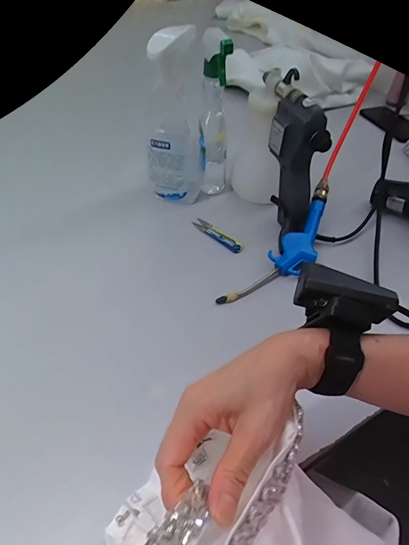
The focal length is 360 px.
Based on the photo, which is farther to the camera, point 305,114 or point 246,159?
point 246,159

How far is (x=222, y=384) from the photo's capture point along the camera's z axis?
23.4 centimetres

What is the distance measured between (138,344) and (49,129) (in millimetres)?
503

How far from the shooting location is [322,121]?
1.471ft

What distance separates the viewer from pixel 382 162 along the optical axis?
56.3cm

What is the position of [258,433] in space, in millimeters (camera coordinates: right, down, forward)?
(34, 101, 223)

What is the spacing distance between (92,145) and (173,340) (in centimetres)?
44.4

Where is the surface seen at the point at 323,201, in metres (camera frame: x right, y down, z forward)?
(0.187, -0.111, 0.562)

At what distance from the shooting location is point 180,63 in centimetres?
49.5

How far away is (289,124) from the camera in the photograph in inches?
18.49

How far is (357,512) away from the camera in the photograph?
17.62 inches

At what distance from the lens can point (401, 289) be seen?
83.7cm

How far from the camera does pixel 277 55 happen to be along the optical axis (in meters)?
0.866

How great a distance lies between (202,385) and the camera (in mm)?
242

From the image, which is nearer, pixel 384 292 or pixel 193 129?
pixel 384 292

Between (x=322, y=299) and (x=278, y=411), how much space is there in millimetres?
84

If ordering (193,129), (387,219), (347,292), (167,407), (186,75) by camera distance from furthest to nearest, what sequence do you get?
(167,407), (387,219), (193,129), (186,75), (347,292)

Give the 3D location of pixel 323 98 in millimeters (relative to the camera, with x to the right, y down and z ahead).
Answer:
(261, -380, 781)

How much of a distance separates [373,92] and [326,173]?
1.295 feet

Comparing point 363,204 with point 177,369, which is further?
point 177,369

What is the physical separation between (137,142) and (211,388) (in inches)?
20.75

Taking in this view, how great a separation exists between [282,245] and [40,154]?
0.570m

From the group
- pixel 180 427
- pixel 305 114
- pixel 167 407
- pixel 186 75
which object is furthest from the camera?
pixel 167 407
